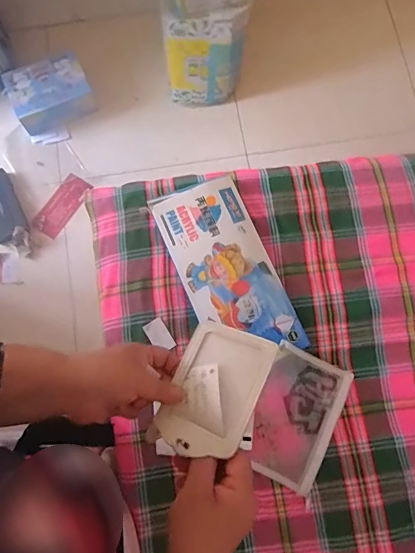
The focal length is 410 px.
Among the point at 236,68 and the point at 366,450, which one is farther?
the point at 236,68

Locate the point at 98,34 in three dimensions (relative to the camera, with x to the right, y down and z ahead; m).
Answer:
(-0.341, -0.761, 1.300)

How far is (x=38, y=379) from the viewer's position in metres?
0.359

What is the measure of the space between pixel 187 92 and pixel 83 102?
1.077 ft

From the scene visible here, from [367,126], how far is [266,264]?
3.141ft

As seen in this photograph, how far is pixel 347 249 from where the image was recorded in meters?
0.692

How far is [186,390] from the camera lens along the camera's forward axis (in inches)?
16.18

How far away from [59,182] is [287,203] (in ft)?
2.821

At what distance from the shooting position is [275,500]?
0.608 metres

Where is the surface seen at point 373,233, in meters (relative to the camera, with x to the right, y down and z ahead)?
(0.285, -0.073, 0.709)

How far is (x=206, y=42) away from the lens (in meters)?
1.178

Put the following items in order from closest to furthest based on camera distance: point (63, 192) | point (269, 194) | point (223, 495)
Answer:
point (223, 495)
point (269, 194)
point (63, 192)

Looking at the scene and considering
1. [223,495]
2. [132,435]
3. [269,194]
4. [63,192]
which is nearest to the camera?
[223,495]

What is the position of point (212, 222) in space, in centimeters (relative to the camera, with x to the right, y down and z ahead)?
(0.9, -8.8, 67.0)

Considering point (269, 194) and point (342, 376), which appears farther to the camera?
point (269, 194)

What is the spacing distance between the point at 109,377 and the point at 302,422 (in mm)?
360

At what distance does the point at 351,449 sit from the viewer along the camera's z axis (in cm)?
63.2

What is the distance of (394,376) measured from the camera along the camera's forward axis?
0.660 metres

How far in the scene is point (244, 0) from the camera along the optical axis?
3.686 ft

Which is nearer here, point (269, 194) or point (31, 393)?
point (31, 393)

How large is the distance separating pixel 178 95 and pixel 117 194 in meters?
0.730

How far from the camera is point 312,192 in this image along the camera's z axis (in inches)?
28.07

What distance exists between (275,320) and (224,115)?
89.8 centimetres
